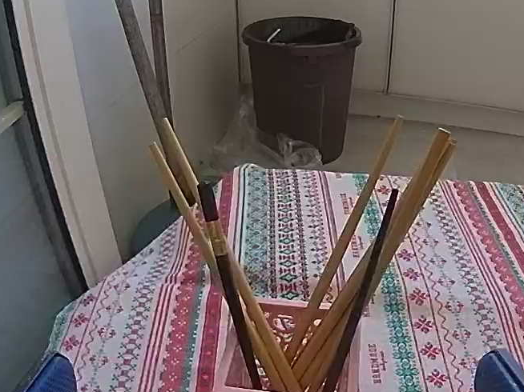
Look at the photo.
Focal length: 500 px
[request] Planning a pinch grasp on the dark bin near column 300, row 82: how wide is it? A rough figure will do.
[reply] 0.22 m
